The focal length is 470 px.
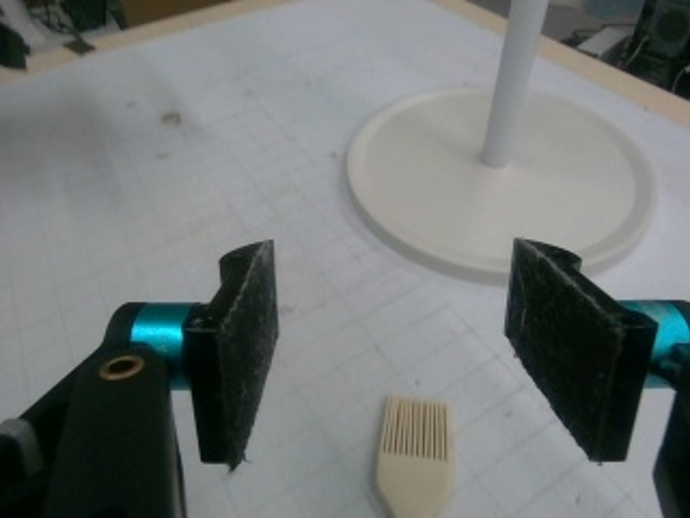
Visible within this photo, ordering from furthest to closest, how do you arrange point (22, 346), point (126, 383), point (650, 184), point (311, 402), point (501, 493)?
point (650, 184), point (22, 346), point (311, 402), point (501, 493), point (126, 383)

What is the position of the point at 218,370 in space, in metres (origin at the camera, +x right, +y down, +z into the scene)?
(-0.019, 0.017, 0.070)

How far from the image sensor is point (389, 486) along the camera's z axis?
195mm

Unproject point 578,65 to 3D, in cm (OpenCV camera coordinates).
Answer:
(21.9, -18.1, 43.5)

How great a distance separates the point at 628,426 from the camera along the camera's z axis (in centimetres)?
7.1

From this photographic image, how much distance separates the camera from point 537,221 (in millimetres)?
286

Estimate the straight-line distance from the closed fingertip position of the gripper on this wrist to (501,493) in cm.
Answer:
13.7

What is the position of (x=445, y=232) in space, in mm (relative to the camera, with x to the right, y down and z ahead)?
(61, -16, 284)

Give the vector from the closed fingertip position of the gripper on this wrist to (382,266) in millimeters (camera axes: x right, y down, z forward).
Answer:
(14, -2, 170)

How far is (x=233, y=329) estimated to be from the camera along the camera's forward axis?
7.6 centimetres

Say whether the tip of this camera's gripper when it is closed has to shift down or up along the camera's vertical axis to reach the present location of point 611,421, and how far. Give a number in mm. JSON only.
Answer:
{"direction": "down", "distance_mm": 19}

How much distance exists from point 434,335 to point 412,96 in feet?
0.74

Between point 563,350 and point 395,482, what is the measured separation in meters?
0.14

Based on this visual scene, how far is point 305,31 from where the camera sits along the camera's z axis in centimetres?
51.2

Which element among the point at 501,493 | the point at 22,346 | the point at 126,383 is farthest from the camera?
the point at 22,346

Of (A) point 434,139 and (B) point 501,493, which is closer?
(B) point 501,493

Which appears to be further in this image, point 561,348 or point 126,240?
point 126,240

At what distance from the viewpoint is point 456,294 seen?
266 millimetres

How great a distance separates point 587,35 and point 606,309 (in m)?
2.22

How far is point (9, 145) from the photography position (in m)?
0.39

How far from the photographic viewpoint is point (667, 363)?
0.07 meters

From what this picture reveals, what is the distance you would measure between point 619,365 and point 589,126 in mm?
337

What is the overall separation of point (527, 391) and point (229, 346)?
0.628 feet

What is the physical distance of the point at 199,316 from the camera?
0.249 feet

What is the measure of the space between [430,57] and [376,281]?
11.28 inches

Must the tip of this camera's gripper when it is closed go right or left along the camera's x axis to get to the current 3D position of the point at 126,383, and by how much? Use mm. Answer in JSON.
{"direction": "left", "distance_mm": 38}

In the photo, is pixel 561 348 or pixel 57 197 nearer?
pixel 561 348
